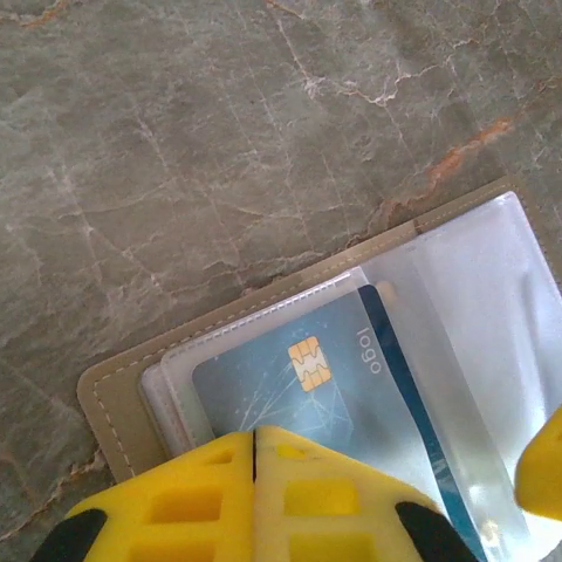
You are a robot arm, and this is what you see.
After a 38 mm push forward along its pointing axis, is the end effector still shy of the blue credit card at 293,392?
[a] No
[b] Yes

a

